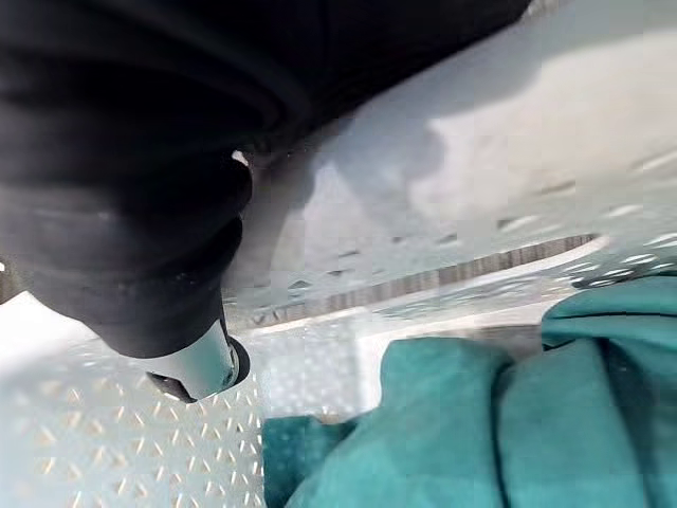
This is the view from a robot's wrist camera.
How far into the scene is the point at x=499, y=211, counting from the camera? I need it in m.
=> 0.08 m
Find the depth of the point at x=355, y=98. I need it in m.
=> 0.06 m
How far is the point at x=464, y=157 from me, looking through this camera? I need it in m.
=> 0.06 m
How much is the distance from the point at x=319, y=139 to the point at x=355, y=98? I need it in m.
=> 0.01 m
